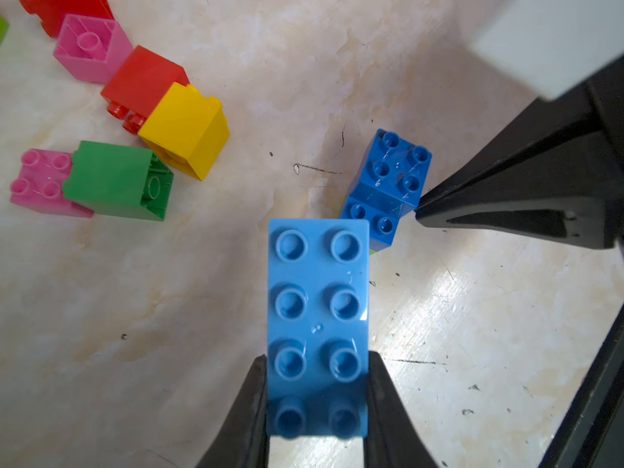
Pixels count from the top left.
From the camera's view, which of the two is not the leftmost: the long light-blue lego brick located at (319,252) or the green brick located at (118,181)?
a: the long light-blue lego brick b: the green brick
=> a
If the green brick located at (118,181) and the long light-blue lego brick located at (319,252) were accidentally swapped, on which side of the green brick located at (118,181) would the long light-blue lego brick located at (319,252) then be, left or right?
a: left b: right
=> a
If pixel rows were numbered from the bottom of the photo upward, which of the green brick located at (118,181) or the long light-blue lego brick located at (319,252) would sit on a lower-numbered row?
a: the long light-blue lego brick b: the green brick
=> a
